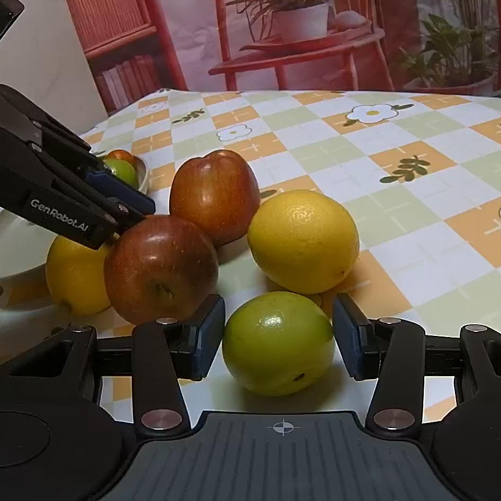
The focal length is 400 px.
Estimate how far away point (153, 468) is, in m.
0.047
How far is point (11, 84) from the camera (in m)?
1.040
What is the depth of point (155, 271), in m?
0.188
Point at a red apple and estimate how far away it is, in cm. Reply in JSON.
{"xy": [160, 270], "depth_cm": 18.9}
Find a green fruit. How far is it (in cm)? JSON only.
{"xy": [277, 339], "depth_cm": 13.0}
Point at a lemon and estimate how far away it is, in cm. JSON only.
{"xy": [301, 236], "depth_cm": 19.1}
